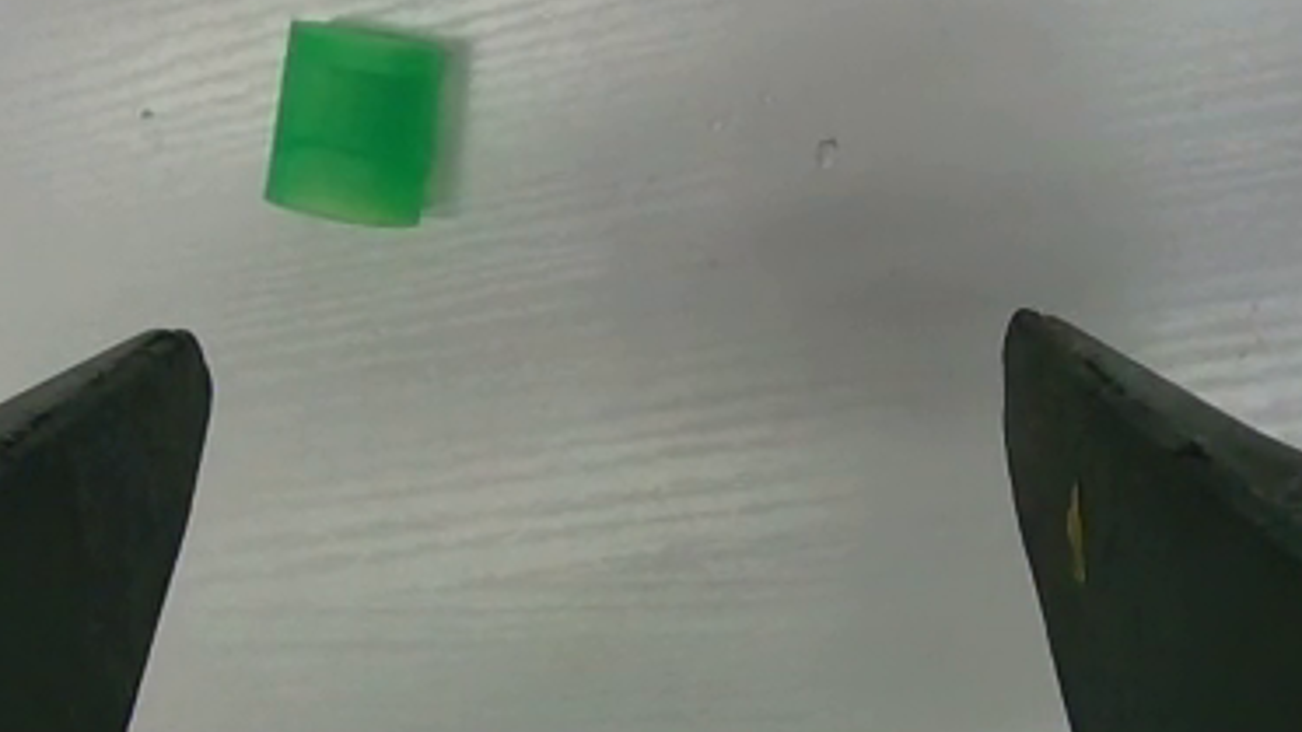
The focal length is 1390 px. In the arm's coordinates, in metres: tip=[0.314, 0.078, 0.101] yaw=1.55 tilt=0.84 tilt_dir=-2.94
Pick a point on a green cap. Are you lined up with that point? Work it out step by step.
Green cap: pixel (355, 117)
Spot straight below the gripper: (727, 267)
Gap right in the image ≈ -0.058 m
Gap up in the image ≈ 0.025 m
Image right, in the arm's axes = (cos(yaw), sin(yaw)) = (cos(1.55), sin(1.55)) = (0.021, 1.000)
Image up, in the arm's axes = (-sin(yaw), cos(yaw)) = (-1.000, 0.021)
Move = gap right * image right + gap up * image up = -0.058 * (0.021, 1.000) + 0.025 * (-1.000, 0.021) = (-0.026, -0.057) m
Goal = tip + move = (0.314, 0.078) + (-0.026, -0.057) = (0.288, 0.021) m
Distance to move = sqrt((-0.026)^2 + (-0.057)^2) = 0.063 m
Lined up (within 0.02 m)? 0.063 >= 0.02, so no
